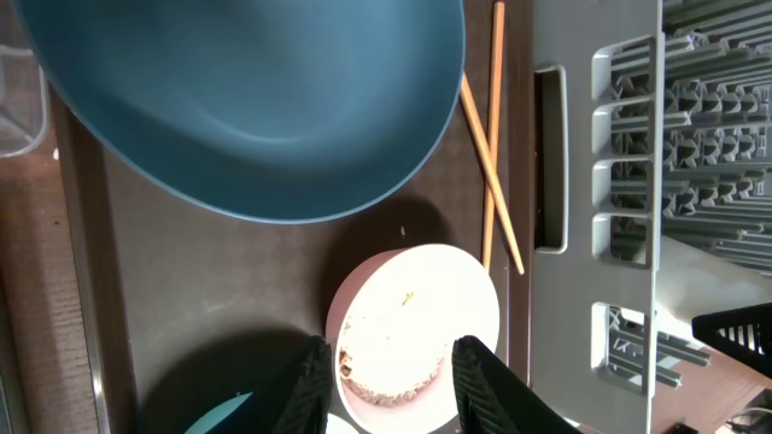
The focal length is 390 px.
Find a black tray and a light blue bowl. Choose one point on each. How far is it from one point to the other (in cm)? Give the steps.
Black tray: at (208, 285), depth ≈ 21.5 cm
Light blue bowl: at (272, 103), depth ≈ 22.2 cm
Difference in the image plane ≈ 10.7 cm
Depth difference = 22.2 - 21.5 = 0.7 cm
Distance = √(difference in the image plane² + depth difference²) = √(10.7² + 0.7²) = 10.7 cm
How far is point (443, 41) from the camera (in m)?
0.233
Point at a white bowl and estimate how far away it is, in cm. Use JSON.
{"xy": [432, 270], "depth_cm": 26.5}
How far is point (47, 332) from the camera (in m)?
0.181
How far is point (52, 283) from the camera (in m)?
0.180
